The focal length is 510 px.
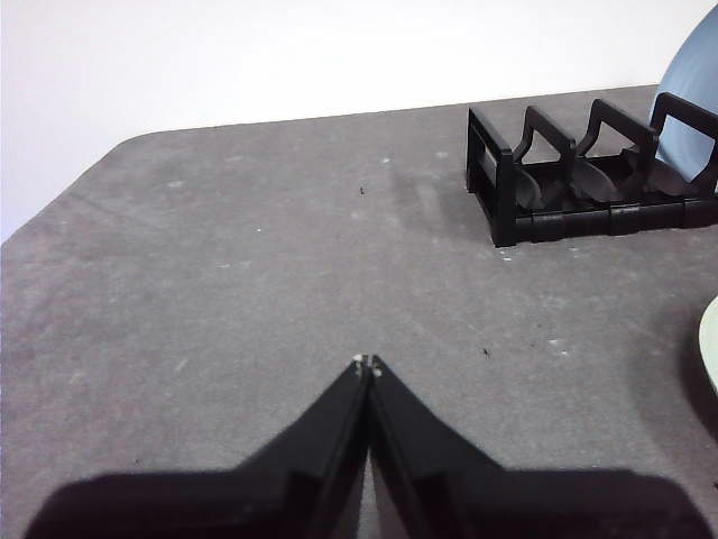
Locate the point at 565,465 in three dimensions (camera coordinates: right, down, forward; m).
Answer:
(0.092, 0.091, 0.238)

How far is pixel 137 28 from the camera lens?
2.254 ft

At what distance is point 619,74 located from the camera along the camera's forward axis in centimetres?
75.3

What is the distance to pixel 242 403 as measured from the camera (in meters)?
0.29

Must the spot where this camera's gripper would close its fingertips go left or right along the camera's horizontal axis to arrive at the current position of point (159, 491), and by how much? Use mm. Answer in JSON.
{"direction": "left", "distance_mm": 22}

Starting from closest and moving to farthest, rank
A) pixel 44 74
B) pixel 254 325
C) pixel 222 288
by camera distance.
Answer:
pixel 254 325, pixel 222 288, pixel 44 74

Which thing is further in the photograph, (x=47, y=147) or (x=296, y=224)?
(x=47, y=147)

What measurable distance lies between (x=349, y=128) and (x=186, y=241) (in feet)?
1.06

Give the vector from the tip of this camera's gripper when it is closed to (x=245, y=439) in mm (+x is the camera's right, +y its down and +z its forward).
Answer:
(-64, 62, 134)

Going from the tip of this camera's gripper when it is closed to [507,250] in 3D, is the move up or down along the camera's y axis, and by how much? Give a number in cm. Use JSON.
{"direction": "up", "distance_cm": 4.2}

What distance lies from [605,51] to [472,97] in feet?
0.64

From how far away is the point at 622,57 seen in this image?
74.0 centimetres

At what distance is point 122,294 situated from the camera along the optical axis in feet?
1.29

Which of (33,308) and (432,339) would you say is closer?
(432,339)

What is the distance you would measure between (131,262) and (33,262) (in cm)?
9.5

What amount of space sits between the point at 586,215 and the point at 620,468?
0.22 metres

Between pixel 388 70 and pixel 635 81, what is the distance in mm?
368

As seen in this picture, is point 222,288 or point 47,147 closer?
point 222,288

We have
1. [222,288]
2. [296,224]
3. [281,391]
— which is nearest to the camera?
[281,391]

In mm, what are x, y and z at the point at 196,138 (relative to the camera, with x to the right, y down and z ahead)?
(-239, -184, 716)

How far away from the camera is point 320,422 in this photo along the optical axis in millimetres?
94

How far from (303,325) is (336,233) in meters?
0.13

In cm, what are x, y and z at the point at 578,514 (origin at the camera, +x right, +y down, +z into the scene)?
(2.1, 2.5, 5.2)

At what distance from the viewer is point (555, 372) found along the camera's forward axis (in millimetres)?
287

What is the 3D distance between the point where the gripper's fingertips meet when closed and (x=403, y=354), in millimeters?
180

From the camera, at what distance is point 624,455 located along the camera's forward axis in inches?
9.43

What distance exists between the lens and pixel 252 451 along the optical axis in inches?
10.25
